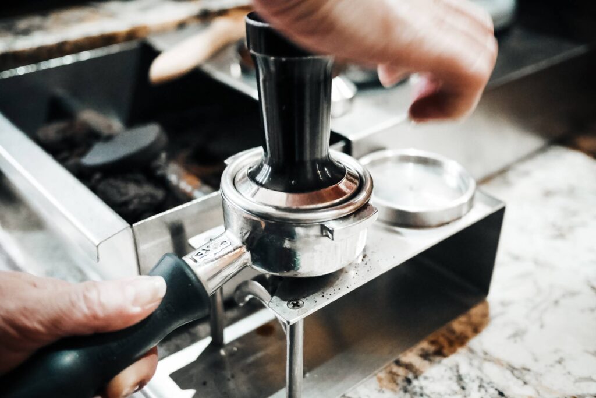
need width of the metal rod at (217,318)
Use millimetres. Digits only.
8

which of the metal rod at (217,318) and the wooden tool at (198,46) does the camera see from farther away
wooden tool

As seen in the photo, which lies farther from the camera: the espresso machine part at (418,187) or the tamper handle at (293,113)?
espresso machine part

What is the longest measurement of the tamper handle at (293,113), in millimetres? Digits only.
79

